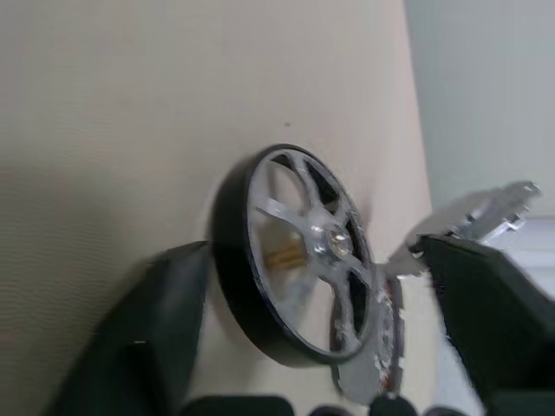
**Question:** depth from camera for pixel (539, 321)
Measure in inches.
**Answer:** about 2.5 inches

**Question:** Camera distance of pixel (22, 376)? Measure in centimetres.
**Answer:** about 6.9 centimetres

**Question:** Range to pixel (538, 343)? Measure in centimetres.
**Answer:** about 6.2 centimetres

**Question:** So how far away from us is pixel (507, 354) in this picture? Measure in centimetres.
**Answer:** about 6.8 centimetres

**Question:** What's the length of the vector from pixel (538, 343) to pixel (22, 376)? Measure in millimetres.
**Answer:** about 100 millimetres

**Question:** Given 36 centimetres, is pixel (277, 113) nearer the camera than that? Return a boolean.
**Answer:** true

